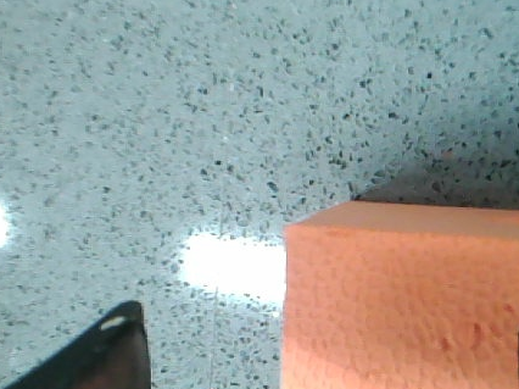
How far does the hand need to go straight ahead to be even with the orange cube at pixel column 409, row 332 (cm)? Roughly 2cm
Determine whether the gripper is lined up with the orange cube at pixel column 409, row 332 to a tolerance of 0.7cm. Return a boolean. False
